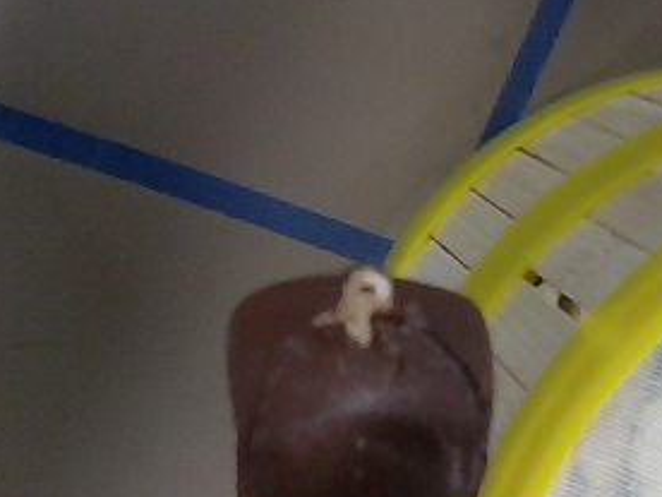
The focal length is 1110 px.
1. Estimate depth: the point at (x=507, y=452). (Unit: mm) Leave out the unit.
236
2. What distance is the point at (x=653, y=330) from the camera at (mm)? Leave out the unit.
225
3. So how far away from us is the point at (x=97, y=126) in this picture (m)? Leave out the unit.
0.319
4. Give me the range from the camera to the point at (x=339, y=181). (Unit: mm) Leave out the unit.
336
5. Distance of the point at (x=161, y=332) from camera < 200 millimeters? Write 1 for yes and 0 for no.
0
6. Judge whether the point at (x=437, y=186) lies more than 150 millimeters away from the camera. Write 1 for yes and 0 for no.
1
